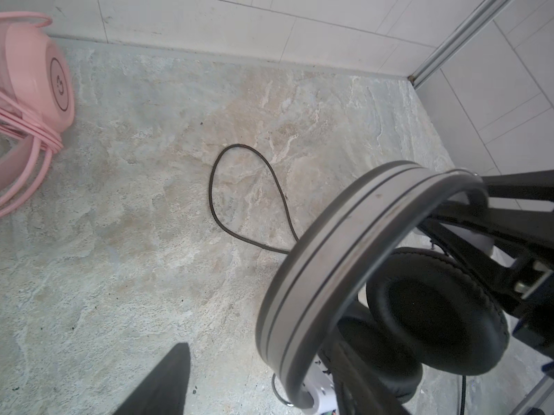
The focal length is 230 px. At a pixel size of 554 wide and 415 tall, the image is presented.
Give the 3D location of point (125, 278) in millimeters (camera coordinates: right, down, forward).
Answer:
(-179, 78, 259)

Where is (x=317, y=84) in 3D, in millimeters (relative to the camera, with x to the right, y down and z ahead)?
(87, -254, 537)

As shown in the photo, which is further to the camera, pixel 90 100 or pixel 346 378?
pixel 90 100

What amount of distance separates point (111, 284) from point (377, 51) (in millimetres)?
726

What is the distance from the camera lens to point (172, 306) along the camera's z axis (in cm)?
26.8

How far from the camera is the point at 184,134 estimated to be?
359 millimetres

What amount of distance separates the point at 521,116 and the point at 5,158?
91.4 cm

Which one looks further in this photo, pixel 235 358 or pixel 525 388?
pixel 525 388

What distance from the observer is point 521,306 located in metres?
0.14

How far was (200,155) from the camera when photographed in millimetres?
357

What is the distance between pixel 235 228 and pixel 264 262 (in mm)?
63

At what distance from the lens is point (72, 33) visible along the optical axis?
1.168ft

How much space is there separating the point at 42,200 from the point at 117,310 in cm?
15.0

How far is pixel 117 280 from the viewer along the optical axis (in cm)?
25.4

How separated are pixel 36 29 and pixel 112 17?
163 millimetres

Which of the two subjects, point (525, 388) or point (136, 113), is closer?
point (136, 113)

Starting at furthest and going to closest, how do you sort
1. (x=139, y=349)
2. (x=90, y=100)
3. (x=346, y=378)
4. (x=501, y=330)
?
(x=90, y=100) > (x=139, y=349) > (x=501, y=330) > (x=346, y=378)

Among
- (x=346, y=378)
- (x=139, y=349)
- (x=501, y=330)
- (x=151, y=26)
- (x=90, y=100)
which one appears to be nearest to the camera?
(x=346, y=378)

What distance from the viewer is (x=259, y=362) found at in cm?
28.4

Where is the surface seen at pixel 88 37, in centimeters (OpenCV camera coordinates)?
(-30.4, -25.7, 36.9)

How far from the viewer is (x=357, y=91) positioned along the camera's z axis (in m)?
0.59

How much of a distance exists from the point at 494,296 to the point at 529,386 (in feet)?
1.76

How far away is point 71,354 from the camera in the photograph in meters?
0.21
